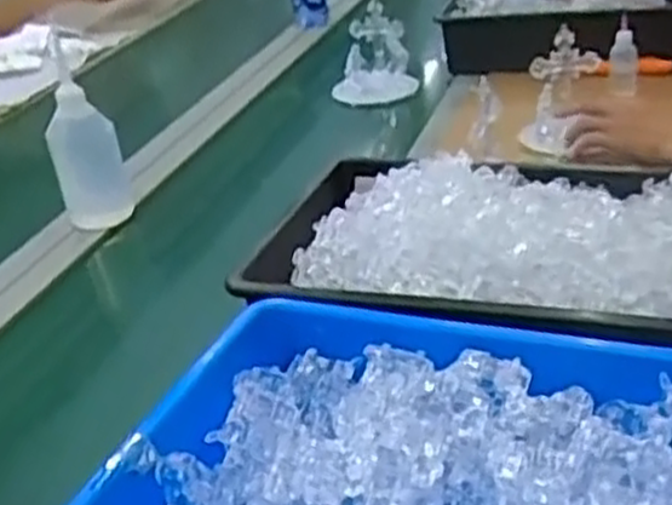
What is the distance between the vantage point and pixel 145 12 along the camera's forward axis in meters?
2.171

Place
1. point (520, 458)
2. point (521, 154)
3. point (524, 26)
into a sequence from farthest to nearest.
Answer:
point (524, 26)
point (521, 154)
point (520, 458)

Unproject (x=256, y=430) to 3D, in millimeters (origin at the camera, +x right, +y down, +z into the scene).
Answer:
(-53, 120, 624)

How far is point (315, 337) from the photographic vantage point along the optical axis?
0.688 meters

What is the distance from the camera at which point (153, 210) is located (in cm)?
119.0

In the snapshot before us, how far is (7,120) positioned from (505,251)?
3.579 ft

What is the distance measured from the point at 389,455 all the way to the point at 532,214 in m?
0.237

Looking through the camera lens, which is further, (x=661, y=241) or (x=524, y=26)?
(x=524, y=26)

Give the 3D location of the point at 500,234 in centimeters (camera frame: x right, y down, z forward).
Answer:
(12.6, -1.4, 70.4)

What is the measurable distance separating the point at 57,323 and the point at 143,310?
0.119m

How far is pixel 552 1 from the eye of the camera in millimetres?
1565

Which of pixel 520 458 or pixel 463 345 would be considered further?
pixel 463 345

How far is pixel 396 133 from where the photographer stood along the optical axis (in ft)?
5.044

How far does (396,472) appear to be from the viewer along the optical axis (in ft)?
1.887

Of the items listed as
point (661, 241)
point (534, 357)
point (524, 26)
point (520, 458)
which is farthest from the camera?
point (524, 26)

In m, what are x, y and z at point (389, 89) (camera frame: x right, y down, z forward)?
(0.086, -0.256, 1.485)

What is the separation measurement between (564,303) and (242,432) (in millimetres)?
247

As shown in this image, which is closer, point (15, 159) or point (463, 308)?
point (463, 308)

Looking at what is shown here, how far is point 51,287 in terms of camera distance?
108.7 centimetres

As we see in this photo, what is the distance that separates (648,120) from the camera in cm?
106.7

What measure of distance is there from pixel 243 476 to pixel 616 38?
965 mm

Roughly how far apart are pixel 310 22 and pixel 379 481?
1557mm

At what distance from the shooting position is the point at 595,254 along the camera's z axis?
695 millimetres
